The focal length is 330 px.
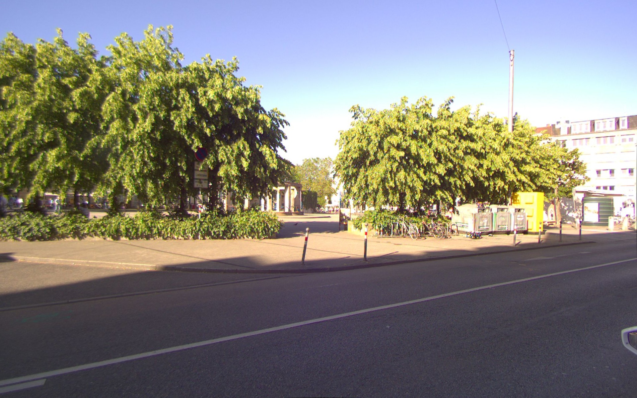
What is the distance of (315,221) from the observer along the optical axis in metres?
23.9

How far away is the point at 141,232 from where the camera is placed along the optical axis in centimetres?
1302

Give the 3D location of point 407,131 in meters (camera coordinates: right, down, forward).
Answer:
(4.31, -3.33, 16.23)

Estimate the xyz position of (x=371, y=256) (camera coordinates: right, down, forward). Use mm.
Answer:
(1520, 1594, 9764)

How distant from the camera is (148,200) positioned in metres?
12.8

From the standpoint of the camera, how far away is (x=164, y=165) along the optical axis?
12.3 m

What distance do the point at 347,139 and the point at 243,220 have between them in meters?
7.33

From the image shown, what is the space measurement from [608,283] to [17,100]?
16325mm

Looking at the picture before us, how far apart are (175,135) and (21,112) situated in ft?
14.6

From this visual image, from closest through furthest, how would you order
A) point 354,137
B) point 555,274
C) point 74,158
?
point 555,274 → point 74,158 → point 354,137

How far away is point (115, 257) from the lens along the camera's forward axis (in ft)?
28.4

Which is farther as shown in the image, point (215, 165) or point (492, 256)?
point (215, 165)

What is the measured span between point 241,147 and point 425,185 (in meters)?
9.65

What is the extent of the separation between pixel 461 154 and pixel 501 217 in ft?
13.2

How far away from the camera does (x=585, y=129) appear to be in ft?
219

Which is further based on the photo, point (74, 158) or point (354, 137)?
point (354, 137)

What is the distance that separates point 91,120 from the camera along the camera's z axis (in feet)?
39.4

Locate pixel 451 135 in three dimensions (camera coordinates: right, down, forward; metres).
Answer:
(6.62, -3.24, 16.59)

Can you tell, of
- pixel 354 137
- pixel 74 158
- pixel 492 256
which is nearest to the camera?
pixel 492 256

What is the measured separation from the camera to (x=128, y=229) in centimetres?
1278

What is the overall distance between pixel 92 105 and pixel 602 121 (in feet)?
280

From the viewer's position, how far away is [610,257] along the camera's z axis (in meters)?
9.89

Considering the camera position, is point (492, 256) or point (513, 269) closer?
point (513, 269)
